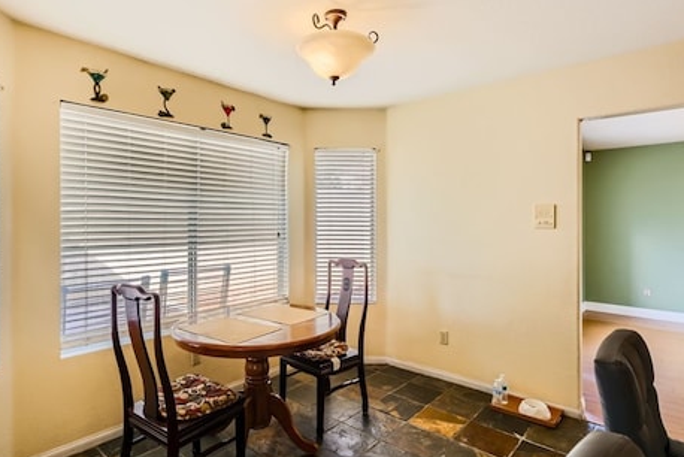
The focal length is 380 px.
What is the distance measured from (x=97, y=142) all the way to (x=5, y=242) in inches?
30.8

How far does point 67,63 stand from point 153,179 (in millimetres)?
844

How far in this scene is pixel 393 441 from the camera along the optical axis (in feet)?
8.18

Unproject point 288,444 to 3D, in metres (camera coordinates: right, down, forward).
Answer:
(-0.35, 1.35, 2.41)

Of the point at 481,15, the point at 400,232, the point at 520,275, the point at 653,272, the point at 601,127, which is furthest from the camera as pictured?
the point at 653,272

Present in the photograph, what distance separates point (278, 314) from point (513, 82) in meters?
2.50

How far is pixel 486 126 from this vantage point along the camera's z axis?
3219mm

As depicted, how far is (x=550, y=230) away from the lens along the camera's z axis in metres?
2.98

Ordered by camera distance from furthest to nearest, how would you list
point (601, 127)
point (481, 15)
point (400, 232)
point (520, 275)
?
point (601, 127) > point (400, 232) > point (520, 275) > point (481, 15)

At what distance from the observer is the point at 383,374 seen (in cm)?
355

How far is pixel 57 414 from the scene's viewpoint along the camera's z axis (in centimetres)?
209

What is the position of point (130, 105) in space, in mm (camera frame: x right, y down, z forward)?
(-1415, -821, 2385)

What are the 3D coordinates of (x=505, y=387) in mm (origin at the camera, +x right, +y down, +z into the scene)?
(1194, 1186, 3050)

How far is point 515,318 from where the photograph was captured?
3147mm

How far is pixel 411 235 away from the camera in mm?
3635

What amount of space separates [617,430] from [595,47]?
2321 millimetres

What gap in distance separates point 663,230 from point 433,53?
17.2 feet

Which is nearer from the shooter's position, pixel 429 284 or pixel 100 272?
pixel 100 272

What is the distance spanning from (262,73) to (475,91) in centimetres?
175

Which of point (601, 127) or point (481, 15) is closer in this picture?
point (481, 15)

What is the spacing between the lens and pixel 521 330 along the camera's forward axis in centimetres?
313

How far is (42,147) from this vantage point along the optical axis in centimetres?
201

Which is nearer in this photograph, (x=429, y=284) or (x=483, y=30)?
(x=483, y=30)
